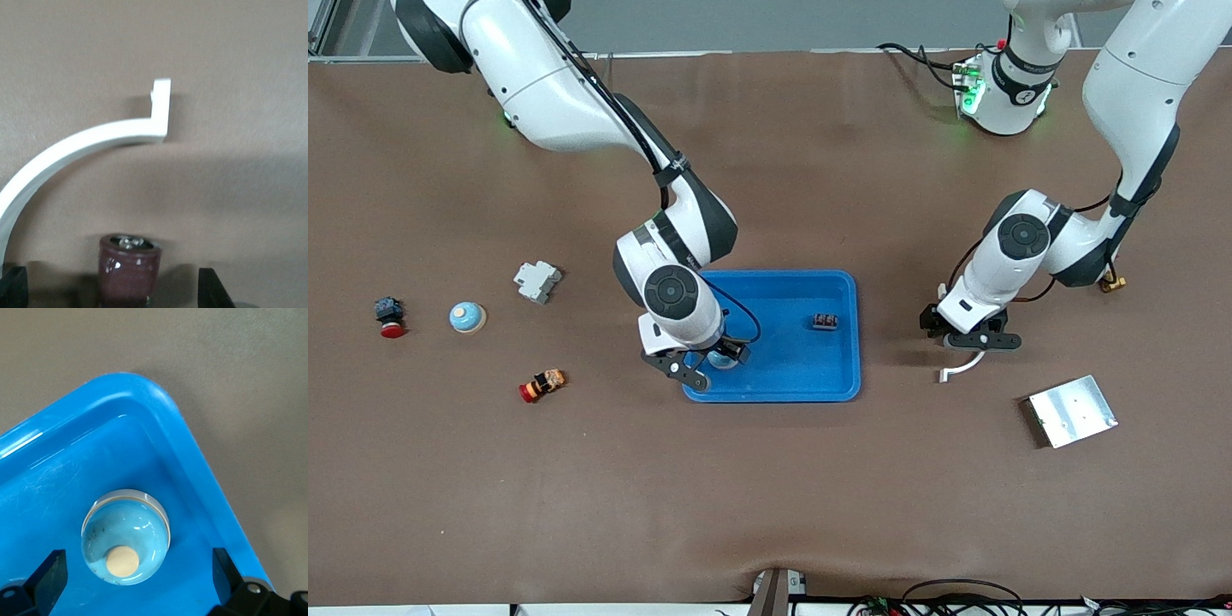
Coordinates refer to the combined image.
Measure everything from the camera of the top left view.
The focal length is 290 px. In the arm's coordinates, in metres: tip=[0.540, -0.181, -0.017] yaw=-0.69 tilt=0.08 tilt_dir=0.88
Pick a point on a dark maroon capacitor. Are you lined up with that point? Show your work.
Dark maroon capacitor: at (127, 270)
Going straight down, the gripper lands at: (112, 283)
Gap right in the image ≈ 0.009 m
Gap up in the image ≈ 0.019 m
Image right, in the arm's axes = (cos(yaw), sin(yaw)) = (cos(-0.69), sin(-0.69)) = (0.771, -0.637)
Image up, in the arm's axes = (-sin(yaw), cos(yaw)) = (0.637, 0.771)
Move = gap right * image right + gap up * image up = 0.009 * (0.771, -0.637) + 0.019 * (0.637, 0.771) = (0.019, 0.009) m
Goal = tip + move = (0.540, -0.181) + (0.019, 0.009) = (0.559, -0.172) m
Length of the move = sqrt(0.019^2 + 0.009^2) = 0.021 m
Lined up (within 0.02 m)? 0.021 >= 0.02, so no
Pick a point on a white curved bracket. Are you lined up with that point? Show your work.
White curved bracket: at (49, 167)
Going straight down, the gripper lands at: (112, 283)
Gap right in the image ≈ -0.024 m
Gap up in the image ≈ 0.066 m
Image right, in the arm's axes = (cos(yaw), sin(yaw)) = (cos(-0.69), sin(-0.69)) = (0.771, -0.637)
Image up, in the arm's axes = (-sin(yaw), cos(yaw)) = (0.637, 0.771)
Move = gap right * image right + gap up * image up = -0.024 * (0.771, -0.637) + 0.066 * (0.637, 0.771) = (0.024, 0.066) m
Goal = tip + move = (0.540, -0.181) + (0.024, 0.066) = (0.564, -0.115) m
Length of the move = sqrt(0.024^2 + 0.066^2) = 0.070 m
Lined up (within 0.02 m)? 0.070 >= 0.02, so no
